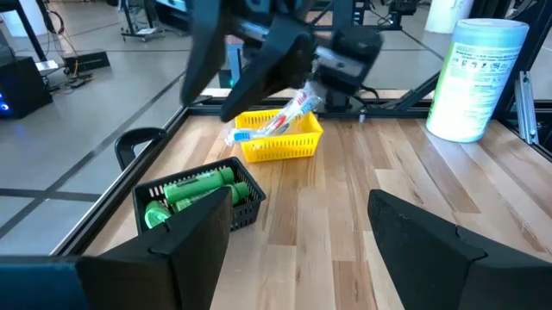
> Looking at this image, would you say the bottle @ (211, 180) sits to the right of the gripper? Answer yes or no.
No
> In the image, does the black tray @ (148, 190) appear to the left of the gripper? Answer yes or no.
Yes
